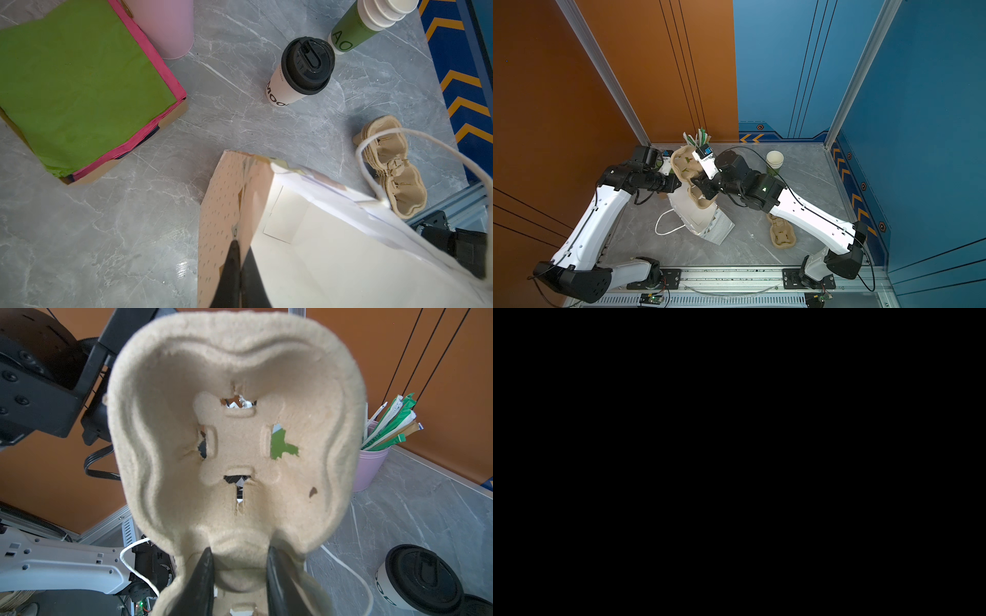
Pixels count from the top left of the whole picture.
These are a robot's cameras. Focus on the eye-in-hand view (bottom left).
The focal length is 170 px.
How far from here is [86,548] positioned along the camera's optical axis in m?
0.296

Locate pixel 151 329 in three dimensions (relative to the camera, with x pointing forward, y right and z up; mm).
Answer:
(60, -31, 42)

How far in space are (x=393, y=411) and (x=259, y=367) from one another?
0.432 metres

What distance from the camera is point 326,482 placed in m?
0.084

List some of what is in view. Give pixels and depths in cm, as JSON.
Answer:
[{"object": "tray", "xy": [234, 375], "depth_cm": 7.5}]

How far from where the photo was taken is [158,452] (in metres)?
0.078

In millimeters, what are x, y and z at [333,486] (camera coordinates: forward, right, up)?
(83, 44, -14)

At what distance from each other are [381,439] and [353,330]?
1.095 ft

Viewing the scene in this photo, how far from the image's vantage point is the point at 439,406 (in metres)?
0.431

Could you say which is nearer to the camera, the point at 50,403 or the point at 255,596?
the point at 255,596

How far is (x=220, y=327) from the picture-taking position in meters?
0.062

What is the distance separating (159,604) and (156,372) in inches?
4.30

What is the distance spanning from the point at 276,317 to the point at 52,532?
2.655ft

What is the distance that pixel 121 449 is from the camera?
0.071 metres

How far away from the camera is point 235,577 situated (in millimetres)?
93

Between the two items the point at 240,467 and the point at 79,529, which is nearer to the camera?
the point at 240,467

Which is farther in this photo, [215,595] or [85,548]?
[85,548]

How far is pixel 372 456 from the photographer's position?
37.8 centimetres
